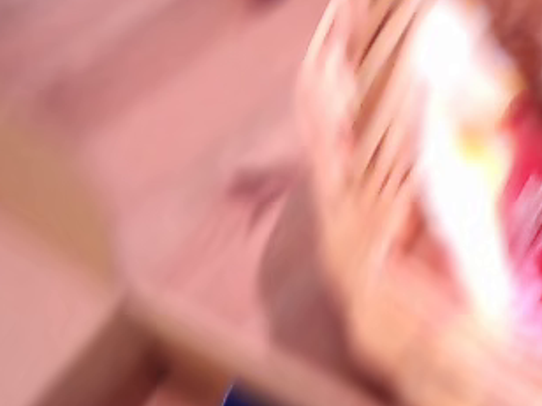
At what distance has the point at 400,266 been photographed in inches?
8.50

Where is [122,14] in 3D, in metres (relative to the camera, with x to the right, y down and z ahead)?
(-0.078, -0.100, 0.465)

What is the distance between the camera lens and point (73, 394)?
27.5cm

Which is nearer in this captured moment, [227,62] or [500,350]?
[500,350]

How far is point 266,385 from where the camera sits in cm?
27.5

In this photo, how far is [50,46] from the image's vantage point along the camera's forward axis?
45.5 cm

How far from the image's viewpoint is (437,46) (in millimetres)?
255

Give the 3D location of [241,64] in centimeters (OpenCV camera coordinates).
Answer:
(-1.4, -7.2, 43.4)

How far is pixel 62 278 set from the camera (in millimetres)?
276

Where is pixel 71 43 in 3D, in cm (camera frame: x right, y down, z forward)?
(-10.3, -8.2, 45.5)

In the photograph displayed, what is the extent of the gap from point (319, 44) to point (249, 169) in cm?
14.0

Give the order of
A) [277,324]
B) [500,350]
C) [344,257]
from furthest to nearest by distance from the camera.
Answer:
[277,324] > [344,257] > [500,350]

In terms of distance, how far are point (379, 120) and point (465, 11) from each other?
7.1 centimetres

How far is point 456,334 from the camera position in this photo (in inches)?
7.93

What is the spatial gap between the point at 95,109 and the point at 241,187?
0.090m

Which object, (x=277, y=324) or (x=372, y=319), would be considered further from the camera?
(x=277, y=324)

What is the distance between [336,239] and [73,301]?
97 millimetres

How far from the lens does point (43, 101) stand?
433mm

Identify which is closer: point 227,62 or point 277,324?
point 277,324

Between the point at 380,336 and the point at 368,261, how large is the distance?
2.2 centimetres

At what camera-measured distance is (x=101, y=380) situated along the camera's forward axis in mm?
287

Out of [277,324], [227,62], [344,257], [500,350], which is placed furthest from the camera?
[227,62]
